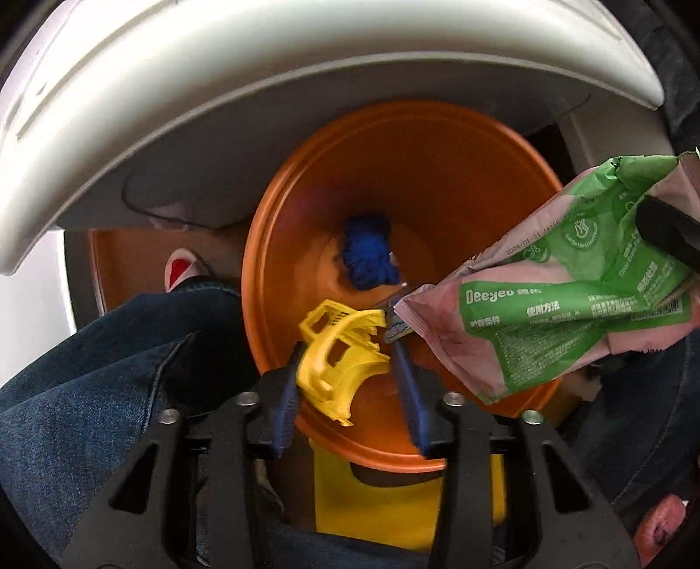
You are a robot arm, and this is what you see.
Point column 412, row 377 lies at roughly 4 inches from the camera.
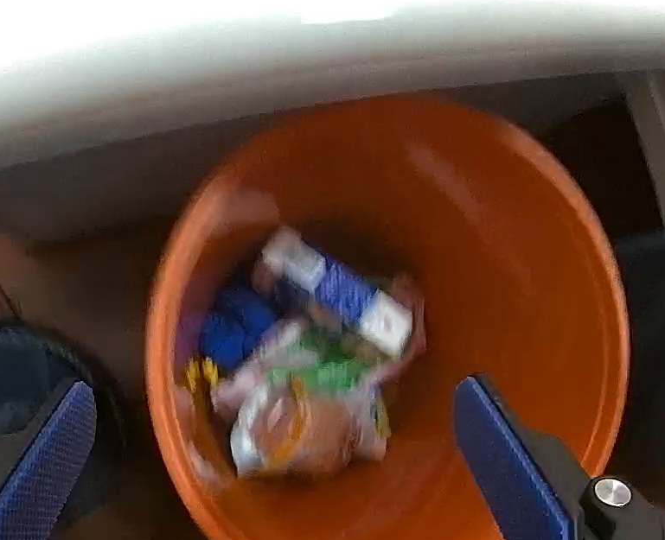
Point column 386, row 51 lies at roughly 6 inches from the camera.
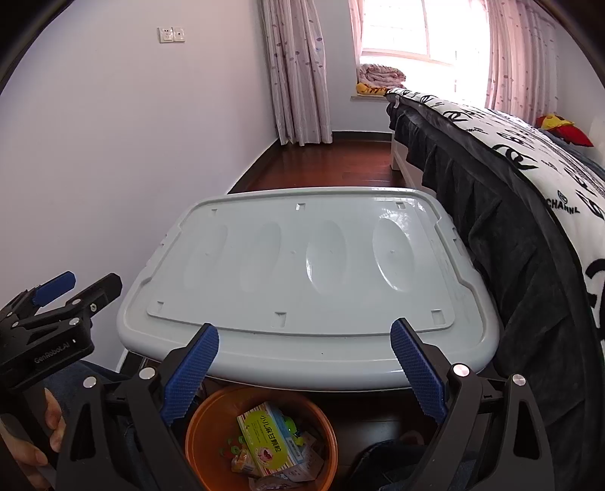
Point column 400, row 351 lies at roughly 4 inches from the camera.
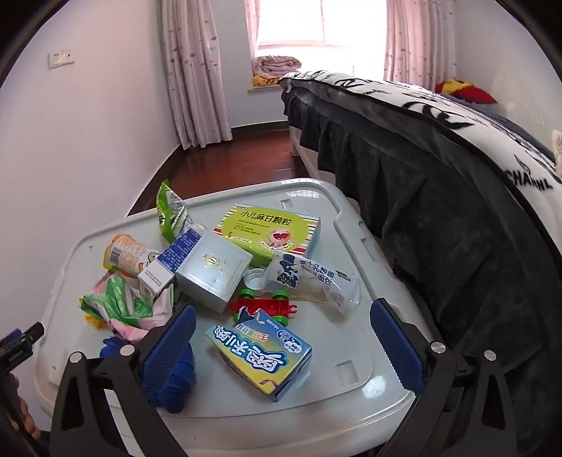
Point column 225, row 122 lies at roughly 59 inches from the camera.
